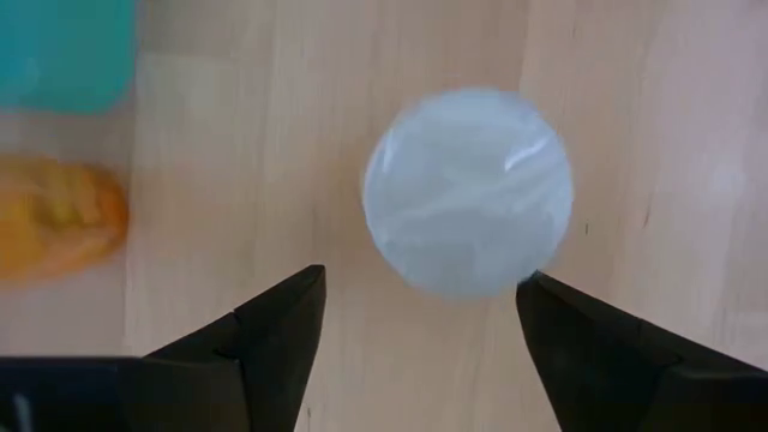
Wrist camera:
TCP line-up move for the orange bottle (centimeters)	left: 11, up: 2
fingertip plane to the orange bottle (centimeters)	2
